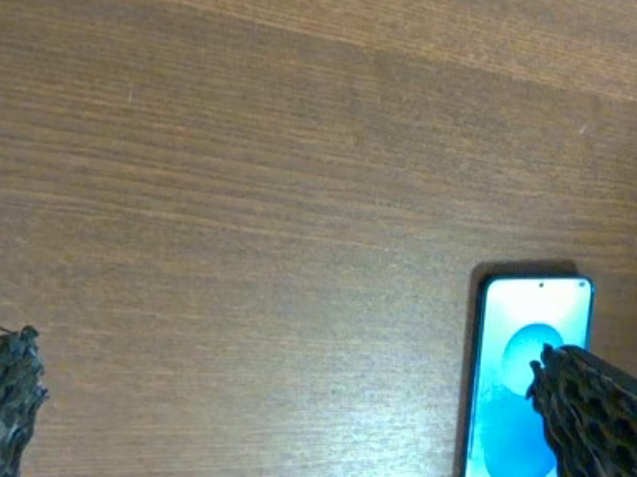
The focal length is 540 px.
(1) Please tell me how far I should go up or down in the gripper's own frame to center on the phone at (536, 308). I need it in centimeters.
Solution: 13.6 cm down.
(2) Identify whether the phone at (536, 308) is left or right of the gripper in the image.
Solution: Right.
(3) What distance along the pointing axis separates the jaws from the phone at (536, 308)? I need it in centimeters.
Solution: About 18.1 cm.
